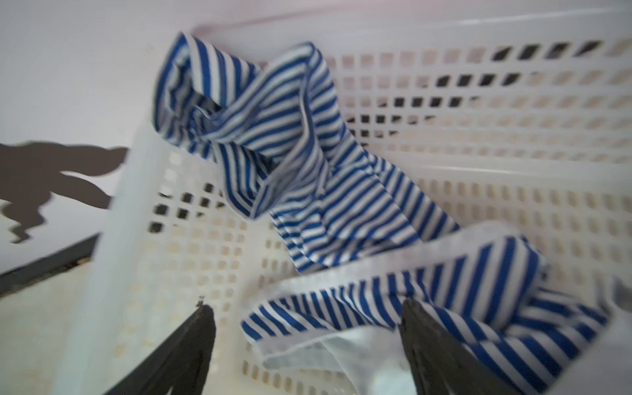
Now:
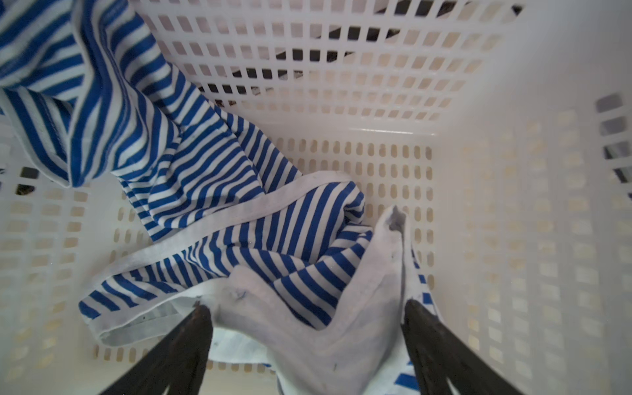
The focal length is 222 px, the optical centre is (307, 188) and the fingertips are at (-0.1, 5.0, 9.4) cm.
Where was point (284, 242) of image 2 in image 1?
[454, 298]
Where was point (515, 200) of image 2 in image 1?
out of view
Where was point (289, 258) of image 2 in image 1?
[474, 322]
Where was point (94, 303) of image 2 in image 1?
[254, 325]
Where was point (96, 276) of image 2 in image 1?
[251, 298]
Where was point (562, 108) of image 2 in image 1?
out of view
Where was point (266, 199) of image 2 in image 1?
[428, 248]
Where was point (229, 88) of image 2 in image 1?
[362, 132]
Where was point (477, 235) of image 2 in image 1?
out of view
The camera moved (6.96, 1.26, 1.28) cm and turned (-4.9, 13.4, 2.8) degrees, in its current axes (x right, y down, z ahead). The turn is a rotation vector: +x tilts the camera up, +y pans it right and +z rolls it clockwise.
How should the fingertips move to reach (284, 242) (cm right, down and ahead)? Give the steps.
Same point in image 1: (454, 298)
Lens distortion: small
Without the rotation = (454, 298) rotated by (4.9, -13.4, -2.8) degrees = (389, 260)
Parallax in x = 389 - 284 = 105 px
Pixels from centre = 389 - 307 = 82 px
Depth = (focal length * move right - pixels from centre * move ahead) / parallax = (222 * 6.96 - 82 * 1.28) / 105 = (1545.12 - 104.96) / 105 = 1440.16 / 105 = 13.7 cm
Right of the camera ~ -1.4 cm
Down from the camera ~ 3.1 cm
Offset = (right, down, depth) - fingertips = (-1.4, 3.1, 13.7) - (-0.1, 5.0, 9.4) = (-1.3, -1.9, 4.3) cm
Would the fingertips close on that exact spot? no
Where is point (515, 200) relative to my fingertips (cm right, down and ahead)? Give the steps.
Same point in image 1: out of view, so can't triangulate
Estimated depth ~ 13.0 cm
Right of the camera = (x - centre x) * depth / focal length = (515 - 307) * 13.0 / 222 = 12.2 cm
Down from the camera = (y - centre y) * depth / focal length = (200 - 188) * 13.0 / 222 = 0.7 cm
Offset = (right, down, depth) - fingertips = (12.2, 0.7, 13.0) - (-0.1, 5.0, 9.4) = (12.3, -4.3, 3.6) cm
Would the fingertips close on that exact spot? no
